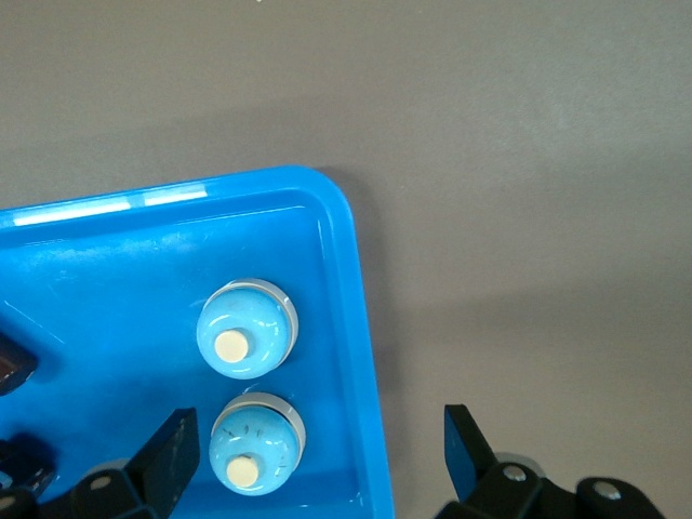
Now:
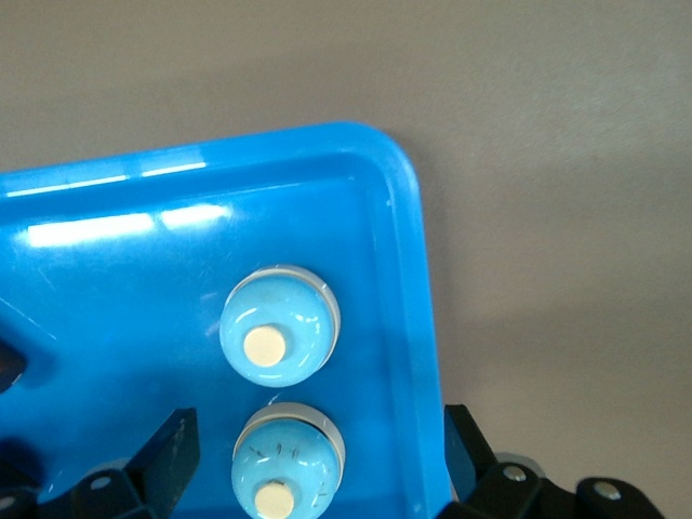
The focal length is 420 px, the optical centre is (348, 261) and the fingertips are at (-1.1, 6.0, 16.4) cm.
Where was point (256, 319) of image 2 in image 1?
[225, 324]
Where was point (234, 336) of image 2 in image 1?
[207, 338]
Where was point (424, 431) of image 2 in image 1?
[363, 412]
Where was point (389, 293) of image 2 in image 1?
[336, 300]
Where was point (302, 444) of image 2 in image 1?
[265, 426]
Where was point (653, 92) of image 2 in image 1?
[546, 135]
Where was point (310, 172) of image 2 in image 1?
[270, 203]
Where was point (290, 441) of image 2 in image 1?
[255, 423]
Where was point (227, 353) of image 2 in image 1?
[203, 352]
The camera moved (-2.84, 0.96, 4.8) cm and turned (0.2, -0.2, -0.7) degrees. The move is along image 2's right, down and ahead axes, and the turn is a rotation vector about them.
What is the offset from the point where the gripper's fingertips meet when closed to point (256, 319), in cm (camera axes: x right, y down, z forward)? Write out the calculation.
Same point in image 1: (225, 324)
Lens distortion: small
Without the rotation = (225, 324) rotated by (-0.2, 0.2, 0.7) degrees = (226, 324)
Disparity in x = 226 - 256 = -30 px
Pixels from centre = 226 - 348 = -122 px
Depth = (focal length · move right - pixels from centre · move ahead) / disparity = (420 · (-2.84) - (-122) · 4.8) / (-30) = (-1192.8 - (-585.6)) / (-30) = -607.2 / (-30) = 20.2 cm
Right of the camera = (x - centre x) · depth / focal length = (256 - 348) · 20.2 / 420 = -4.4 cm
Down from the camera = (y - centre y) · depth / focal length = (319 - 261) · 20.2 / 420 = 2.8 cm
From the fingertips = (right, down, depth) - fingertips = (-4.4, 2.8, 20.2) - (-1.1, 6.0, 16.4) = (-3.3, -3.2, 3.8) cm
Would closing now pinch that exact spot? no
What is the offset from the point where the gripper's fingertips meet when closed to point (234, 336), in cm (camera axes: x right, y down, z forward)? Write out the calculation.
Same point in image 1: (207, 338)
Lens distortion: small
Without the rotation = (207, 338) rotated by (-0.2, 0.2, 0.7) degrees = (208, 338)
Disparity in x = 208 - 234 = -26 px
Pixels from centre = 208 - 348 = -140 px
Depth = (focal length · move right - pixels from centre · move ahead) / disparity = (420 · (-2.84) - (-140) · 4.8) / (-26) = (-1192.8 - (-672)) / (-26) = -520.8 / (-26) = 20.0 cm
Right of the camera = (x - centre x) · depth / focal length = (234 - 348) · 20.0 / 420 = -5.4 cm
Down from the camera = (y - centre y) · depth / focal length = (336 - 261) · 20.0 / 420 = 3.6 cm
From the fingertips = (right, down, depth) - fingertips = (-5.4, 3.6, 20.0) - (-1.1, 6.0, 16.4) = (-4.3, -2.4, 3.6) cm
Would closing now pinch that exact spot? no
